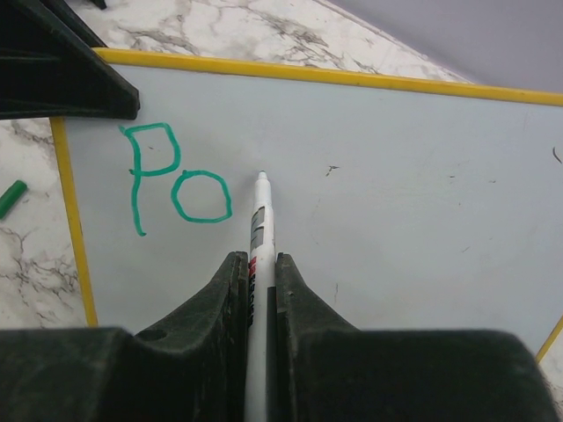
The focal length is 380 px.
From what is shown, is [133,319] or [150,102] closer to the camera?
[150,102]

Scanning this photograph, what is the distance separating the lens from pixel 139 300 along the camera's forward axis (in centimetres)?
23.4

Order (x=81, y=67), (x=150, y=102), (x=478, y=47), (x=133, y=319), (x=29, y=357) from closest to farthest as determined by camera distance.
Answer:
(x=29, y=357) → (x=81, y=67) → (x=150, y=102) → (x=133, y=319) → (x=478, y=47)

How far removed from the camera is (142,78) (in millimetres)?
172

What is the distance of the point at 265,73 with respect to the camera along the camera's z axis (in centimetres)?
17.8

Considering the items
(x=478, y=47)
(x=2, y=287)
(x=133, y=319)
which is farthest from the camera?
(x=478, y=47)

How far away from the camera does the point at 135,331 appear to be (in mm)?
245

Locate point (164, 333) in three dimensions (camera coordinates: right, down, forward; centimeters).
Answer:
(-2.2, 2.4, 7.2)

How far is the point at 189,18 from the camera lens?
50.8cm

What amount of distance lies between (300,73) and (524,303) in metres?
0.242

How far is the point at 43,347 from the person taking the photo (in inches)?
1.27

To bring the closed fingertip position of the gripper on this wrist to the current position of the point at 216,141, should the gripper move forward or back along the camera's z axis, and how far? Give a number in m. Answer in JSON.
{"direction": "forward", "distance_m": 0.042}

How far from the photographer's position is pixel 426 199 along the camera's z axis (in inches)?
8.88

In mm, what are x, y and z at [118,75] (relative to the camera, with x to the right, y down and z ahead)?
(-71, -59, 164)

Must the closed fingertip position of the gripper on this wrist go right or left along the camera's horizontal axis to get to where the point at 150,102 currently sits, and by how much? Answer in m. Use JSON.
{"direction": "left", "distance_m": 0.055}

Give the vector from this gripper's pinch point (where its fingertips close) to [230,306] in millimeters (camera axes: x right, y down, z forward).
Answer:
(-6, 3, -55)

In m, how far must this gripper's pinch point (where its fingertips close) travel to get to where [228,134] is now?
0.074

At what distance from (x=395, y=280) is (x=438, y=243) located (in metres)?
0.037

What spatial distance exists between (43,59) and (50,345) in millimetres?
152

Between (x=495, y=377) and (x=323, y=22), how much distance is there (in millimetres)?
596

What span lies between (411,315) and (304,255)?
3.96 inches

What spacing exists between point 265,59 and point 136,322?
38.4cm

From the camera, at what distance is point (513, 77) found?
1.775ft

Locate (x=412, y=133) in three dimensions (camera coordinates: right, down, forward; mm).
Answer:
(69, -41, 203)

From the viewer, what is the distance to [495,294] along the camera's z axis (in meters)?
0.275

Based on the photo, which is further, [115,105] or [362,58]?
[362,58]

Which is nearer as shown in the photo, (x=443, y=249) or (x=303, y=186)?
(x=303, y=186)
